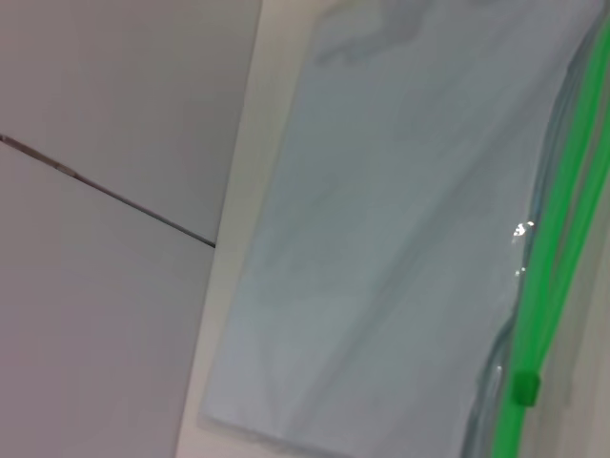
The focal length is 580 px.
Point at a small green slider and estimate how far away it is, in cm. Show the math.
Pixel: (525, 387)
Edge pixels: (524, 406), (527, 370)
Apparent size = √((527 − 524)² + (406 − 370)²) = 36 px
Physical size ≈ 1.5 cm
Distance from the camera = focal length × physical size / apparent size = 580 × 1.5 / 36 = 24.2 cm
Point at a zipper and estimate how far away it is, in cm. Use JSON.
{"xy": [562, 191], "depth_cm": 28.0}
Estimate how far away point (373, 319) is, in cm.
32.9
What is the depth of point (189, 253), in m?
0.440
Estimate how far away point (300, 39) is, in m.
0.492
